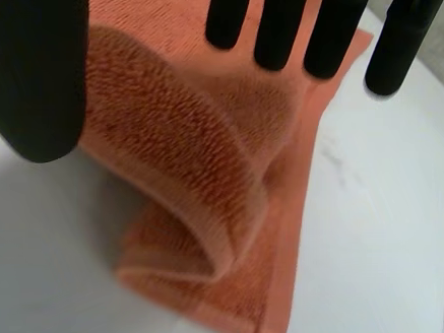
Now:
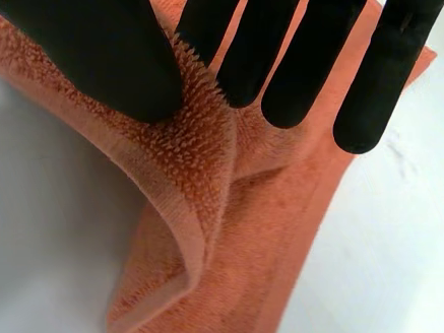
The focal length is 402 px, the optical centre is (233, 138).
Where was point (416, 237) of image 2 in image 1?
[368, 259]
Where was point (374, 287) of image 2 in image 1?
out of view
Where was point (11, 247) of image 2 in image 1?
out of view
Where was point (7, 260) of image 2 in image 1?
out of view
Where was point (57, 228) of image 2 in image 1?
out of view
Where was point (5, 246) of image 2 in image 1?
out of view
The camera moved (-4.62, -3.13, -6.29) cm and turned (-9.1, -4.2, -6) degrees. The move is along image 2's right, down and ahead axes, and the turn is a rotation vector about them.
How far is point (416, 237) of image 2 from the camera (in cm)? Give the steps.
In image 1: (368, 259)
Lens distortion: small
Without the rotation = (368, 259) rotated by (9.1, 4.2, 6) degrees = (386, 209)
Disparity in x = 386 - 416 = -30 px
Pixels from centre = 386 - 233 = 153 px
Depth = (focal length * move right - pixels from centre * move ahead) / disparity = (402 * (-4.62) - 153 * (-6.29)) / (-30) = (-1857.24 - (-962.37)) / (-30) = -894.87 / (-30) = 29.8 cm
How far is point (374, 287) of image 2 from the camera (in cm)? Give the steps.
In image 1: out of view, so can't triangulate
Depth by eye ~ 24.7 cm
